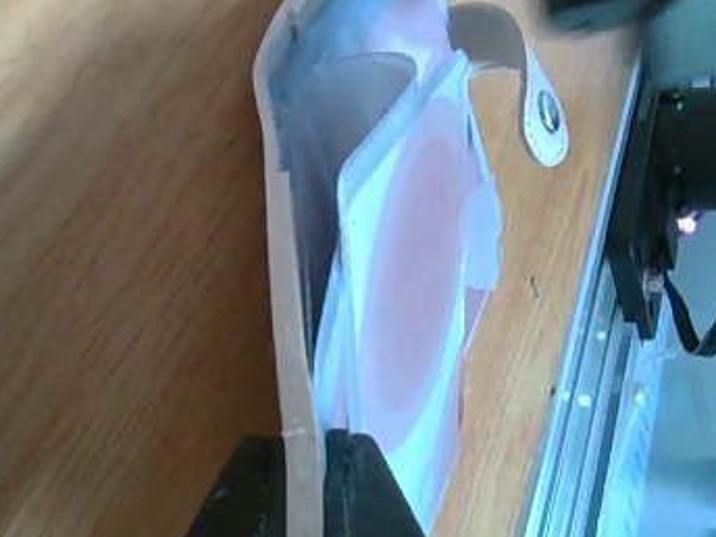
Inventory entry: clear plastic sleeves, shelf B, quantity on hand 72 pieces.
How far does the camera sit from pixel [667, 521]? Reply in plain English. The photo places pixel [667, 521] at a depth of 18.1 inches.
how far away is the card holder at pixel [348, 9] from pixel [215, 223]
Reply in plain English. As the crow flies, pixel [215, 223] to the card holder at pixel [348, 9] is 2.0 inches.
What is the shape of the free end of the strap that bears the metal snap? Rounded
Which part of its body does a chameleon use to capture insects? Its long, sticky tongue
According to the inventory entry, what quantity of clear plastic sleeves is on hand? The quantity on hand is 72 pieces.
Measured from the camera, is pixel [17, 119] farther than pixel [161, 238]? No
Of the card holder at pixel [348, 9] and pixel [175, 229], which lies nearer to the camera? Reply in plain English. Between the card holder at pixel [348, 9] and pixel [175, 229], the lens is nearest to pixel [175, 229].
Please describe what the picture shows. A pale, open case with a snap strap and translucent sleeves inside is held at its edge by a dark gripper over a wooden surface, with dark equipment and a metallic rail at the right.
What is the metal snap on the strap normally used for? Fastening the strap shut
